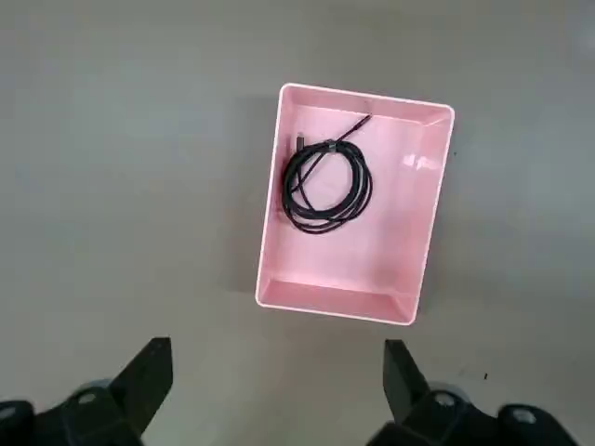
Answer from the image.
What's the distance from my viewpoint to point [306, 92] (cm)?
50.7 cm

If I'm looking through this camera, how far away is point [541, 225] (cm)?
61.0 cm

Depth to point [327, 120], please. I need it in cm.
59.0 cm

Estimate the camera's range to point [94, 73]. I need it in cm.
58.5 cm

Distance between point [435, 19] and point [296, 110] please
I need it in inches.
10.1 in

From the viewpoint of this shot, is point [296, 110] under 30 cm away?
nope

